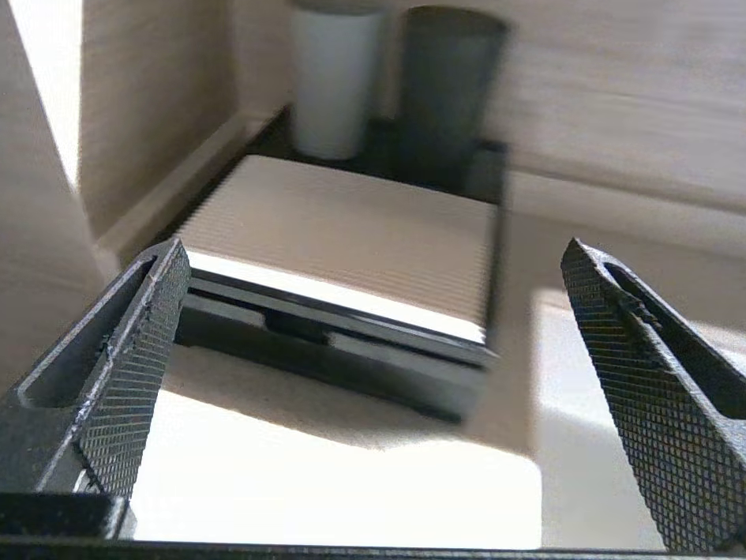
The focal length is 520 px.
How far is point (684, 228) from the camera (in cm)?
47.4
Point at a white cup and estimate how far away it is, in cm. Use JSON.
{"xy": [335, 79], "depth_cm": 37.1}
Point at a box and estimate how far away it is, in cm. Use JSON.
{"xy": [350, 227], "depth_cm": 35.0}
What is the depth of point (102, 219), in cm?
35.5
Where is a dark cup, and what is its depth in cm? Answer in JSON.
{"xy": [444, 95], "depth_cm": 37.4}
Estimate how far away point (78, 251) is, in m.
0.366
